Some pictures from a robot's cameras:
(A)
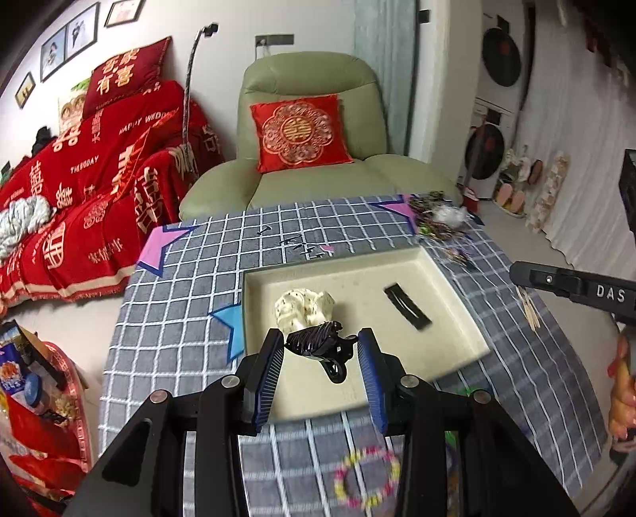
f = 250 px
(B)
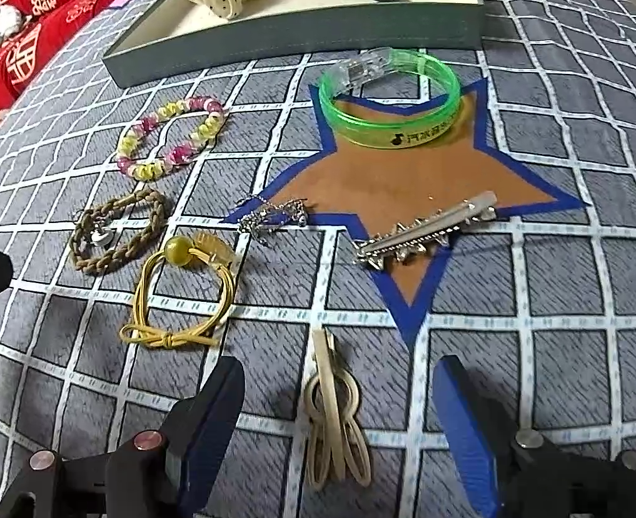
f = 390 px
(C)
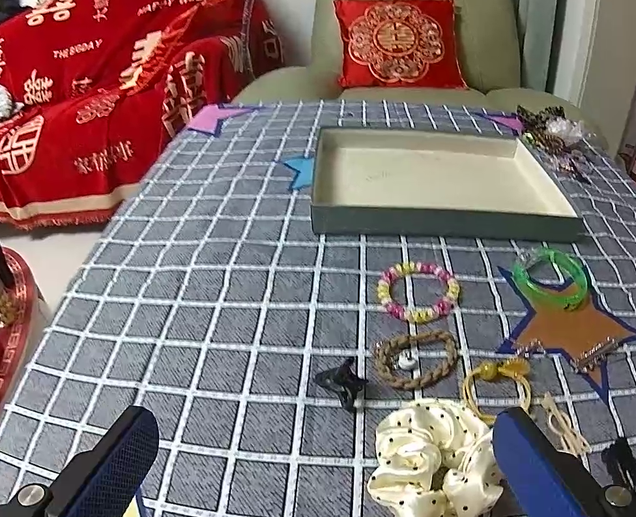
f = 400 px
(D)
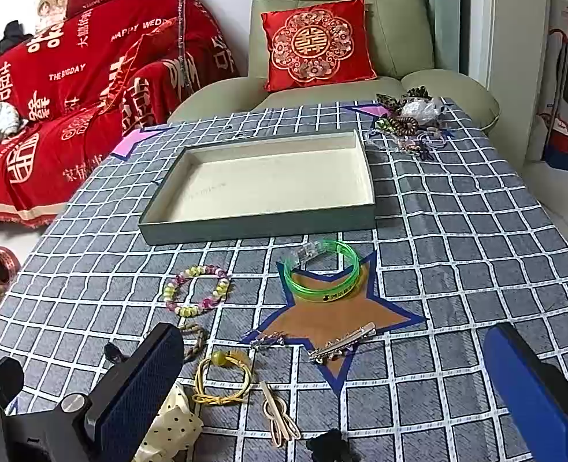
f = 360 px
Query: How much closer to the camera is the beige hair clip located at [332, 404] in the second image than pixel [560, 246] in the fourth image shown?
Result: 196 mm
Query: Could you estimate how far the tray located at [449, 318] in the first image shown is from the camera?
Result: Roughly 321 mm
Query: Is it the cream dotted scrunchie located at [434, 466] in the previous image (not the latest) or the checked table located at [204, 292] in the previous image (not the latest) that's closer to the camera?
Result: The cream dotted scrunchie
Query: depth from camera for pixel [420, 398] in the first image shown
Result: Roughly 64 mm
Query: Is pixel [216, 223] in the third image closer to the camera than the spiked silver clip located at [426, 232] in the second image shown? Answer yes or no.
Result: No
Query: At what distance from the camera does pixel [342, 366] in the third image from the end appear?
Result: Roughly 134 mm
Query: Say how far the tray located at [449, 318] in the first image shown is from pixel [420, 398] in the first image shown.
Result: Roughly 302 mm
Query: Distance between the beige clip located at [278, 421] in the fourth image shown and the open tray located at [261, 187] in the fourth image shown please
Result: Roughly 330 mm
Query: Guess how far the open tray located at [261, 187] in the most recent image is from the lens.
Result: Roughly 502 mm
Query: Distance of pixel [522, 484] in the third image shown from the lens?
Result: Roughly 80 mm
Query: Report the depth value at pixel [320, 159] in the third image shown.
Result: Roughly 496 mm
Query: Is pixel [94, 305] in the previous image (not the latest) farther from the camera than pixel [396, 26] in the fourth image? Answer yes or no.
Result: No
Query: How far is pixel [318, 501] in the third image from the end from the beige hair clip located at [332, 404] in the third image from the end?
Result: Roughly 35 mm
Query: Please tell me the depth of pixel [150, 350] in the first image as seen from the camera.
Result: Roughly 274 mm
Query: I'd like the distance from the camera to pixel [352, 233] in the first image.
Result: Roughly 460 mm
